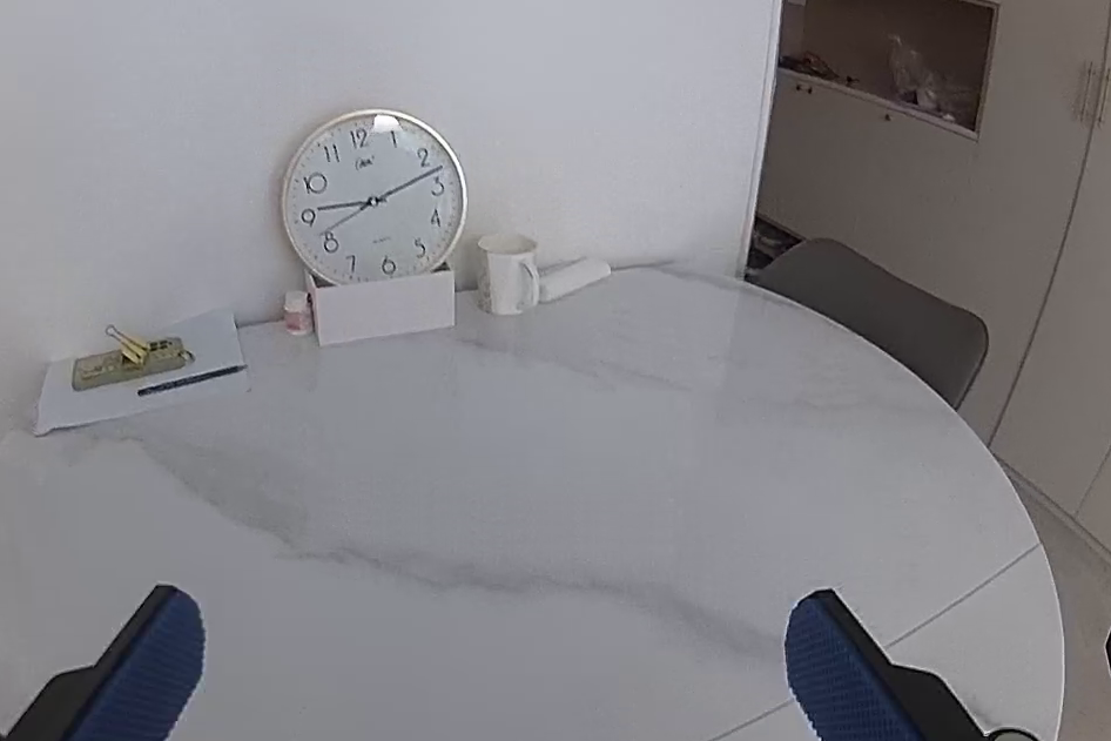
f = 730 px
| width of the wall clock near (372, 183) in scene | 10 inches |
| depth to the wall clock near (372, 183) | 37 inches |
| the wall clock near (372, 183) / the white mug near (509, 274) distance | 9 inches |
